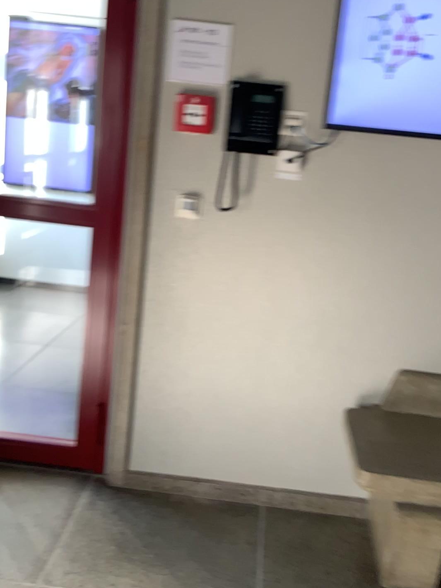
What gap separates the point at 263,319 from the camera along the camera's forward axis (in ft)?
8.41

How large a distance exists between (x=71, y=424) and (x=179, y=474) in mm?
683

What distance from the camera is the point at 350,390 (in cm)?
259

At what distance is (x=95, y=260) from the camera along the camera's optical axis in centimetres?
262

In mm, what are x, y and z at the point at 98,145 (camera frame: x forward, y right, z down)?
(2543, -465, -569)

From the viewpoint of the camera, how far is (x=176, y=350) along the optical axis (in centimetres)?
262

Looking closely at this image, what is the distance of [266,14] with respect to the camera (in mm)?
2297

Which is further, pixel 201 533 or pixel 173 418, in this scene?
pixel 173 418

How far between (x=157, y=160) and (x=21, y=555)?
1.42 meters

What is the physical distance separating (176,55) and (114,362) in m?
1.19

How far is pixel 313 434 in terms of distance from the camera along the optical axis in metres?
2.65

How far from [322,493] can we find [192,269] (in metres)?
1.04

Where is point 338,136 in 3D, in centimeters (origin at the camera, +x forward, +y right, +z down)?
(238, 43, -57)

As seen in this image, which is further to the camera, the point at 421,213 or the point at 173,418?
the point at 173,418

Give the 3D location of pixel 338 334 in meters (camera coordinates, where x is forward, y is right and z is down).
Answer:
(2.55, 0.45, 0.16)

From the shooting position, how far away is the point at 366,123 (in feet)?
7.53

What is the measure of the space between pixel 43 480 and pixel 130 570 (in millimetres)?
655

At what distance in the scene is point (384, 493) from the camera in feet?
6.95

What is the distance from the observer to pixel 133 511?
2.57 meters

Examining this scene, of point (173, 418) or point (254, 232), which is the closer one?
point (254, 232)

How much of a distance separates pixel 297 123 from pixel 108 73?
73cm
